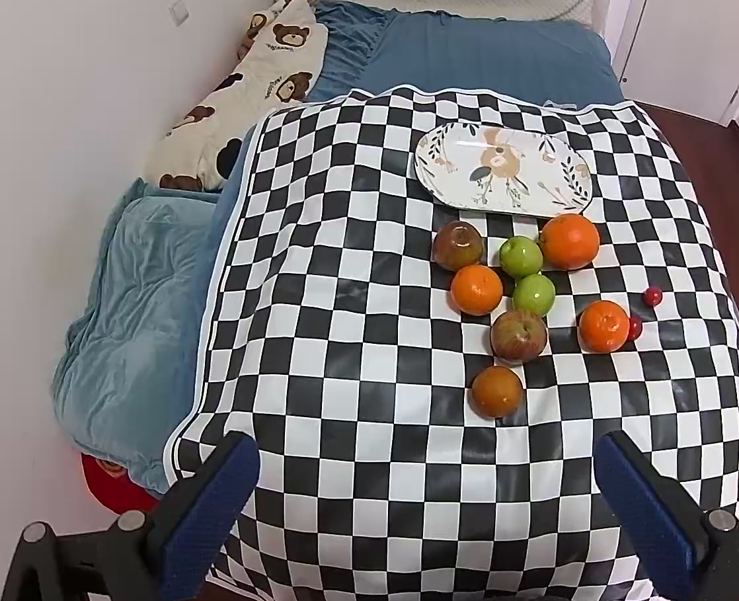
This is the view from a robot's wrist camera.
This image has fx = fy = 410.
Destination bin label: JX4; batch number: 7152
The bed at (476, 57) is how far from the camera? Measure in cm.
The bed at (476, 57) is at a depth of 122.4 centimeters.

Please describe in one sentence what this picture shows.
Several round fruits and a decorated oblong plate rest on a black-and-white checkered cloth, with blue bedding behind it and two gripper jaws at the lower edges.

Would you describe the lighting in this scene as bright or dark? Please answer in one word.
Bright

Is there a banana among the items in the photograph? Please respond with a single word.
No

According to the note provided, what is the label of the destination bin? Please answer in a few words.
The label is JX4.

